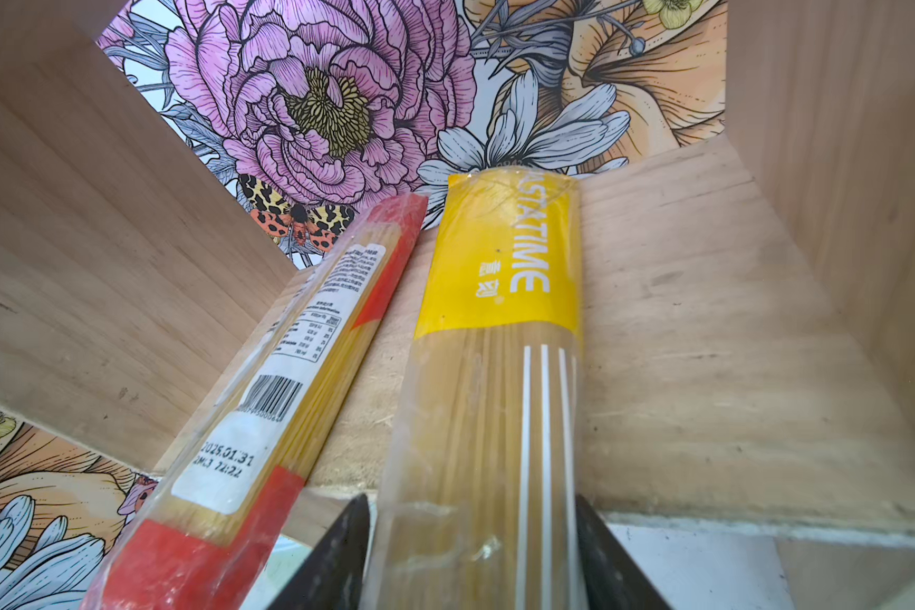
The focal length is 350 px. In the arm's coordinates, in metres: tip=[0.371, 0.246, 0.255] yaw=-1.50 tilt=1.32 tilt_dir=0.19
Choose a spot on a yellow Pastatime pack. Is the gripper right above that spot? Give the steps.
Yellow Pastatime pack: pixel (506, 268)
Where the gripper would land: (509, 554)
Error right in the picture ~ 0.023 m
Error up in the picture ~ 0.080 m
Picture right, in the arm's axes = (cos(yaw), sin(yaw)) = (cos(-1.50), sin(-1.50)) = (0.071, -0.997)
Picture up, in the arm's axes = (-sin(yaw), cos(yaw)) = (0.997, 0.071)
Move = error right * picture right + error up * picture up = 0.023 * (0.071, -0.997) + 0.080 * (0.997, 0.071) = (0.081, -0.017) m
Target = tip + move = (0.371, 0.246) + (0.081, -0.017) = (0.452, 0.229) m
Length of the move = sqrt(0.081**2 + (-0.017)**2) = 0.083 m
Lined up (within 0.02 m)? 0.083 >= 0.02, so no
